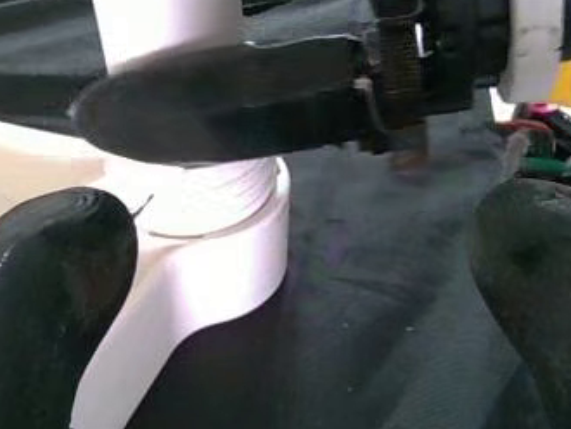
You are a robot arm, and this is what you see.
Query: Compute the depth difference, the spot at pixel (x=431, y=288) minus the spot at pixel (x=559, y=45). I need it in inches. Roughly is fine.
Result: 3 inches
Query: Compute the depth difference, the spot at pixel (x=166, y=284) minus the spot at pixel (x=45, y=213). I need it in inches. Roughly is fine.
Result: 5 inches
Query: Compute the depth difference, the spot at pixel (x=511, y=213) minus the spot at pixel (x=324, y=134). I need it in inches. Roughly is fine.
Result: -3 inches
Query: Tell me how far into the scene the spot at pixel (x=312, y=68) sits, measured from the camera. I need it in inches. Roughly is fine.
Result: 6 inches
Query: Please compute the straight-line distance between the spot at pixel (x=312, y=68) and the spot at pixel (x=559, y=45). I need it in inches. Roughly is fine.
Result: 2 inches
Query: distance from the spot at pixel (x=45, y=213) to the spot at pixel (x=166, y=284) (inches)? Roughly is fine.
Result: 5 inches
